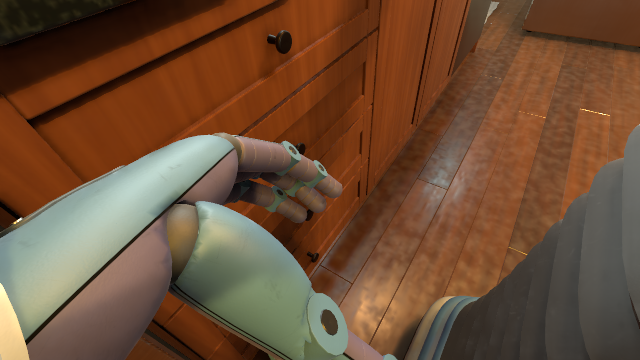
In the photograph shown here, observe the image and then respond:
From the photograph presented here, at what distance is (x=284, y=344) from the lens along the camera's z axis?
92 millimetres

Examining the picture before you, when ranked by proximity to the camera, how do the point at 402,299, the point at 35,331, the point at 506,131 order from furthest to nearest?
the point at 506,131 > the point at 402,299 > the point at 35,331

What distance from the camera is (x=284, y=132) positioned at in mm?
533

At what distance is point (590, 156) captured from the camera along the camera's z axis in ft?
4.27

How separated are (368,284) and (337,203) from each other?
1.008ft

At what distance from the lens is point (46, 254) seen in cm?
5.7

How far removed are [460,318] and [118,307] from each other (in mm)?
710

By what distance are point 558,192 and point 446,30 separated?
766mm

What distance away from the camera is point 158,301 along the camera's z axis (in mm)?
72

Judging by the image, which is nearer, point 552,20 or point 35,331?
point 35,331

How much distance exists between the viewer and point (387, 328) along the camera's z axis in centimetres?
88.2

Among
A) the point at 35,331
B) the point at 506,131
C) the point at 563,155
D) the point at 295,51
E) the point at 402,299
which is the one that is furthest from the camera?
the point at 506,131

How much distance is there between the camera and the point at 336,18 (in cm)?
53.7

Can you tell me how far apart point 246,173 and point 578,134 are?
1.75 metres

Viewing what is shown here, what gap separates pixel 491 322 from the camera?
1.540 feet

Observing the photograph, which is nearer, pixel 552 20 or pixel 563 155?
pixel 563 155

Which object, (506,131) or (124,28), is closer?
(124,28)

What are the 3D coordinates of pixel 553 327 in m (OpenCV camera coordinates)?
(0.206, 0.130, 0.268)

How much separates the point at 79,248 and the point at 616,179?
406mm

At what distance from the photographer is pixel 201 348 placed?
554 millimetres

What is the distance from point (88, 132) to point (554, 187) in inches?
57.59

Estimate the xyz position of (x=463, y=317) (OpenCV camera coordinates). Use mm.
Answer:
(296, 284, 629)

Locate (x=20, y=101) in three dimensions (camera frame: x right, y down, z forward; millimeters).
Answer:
(-221, -58, 224)
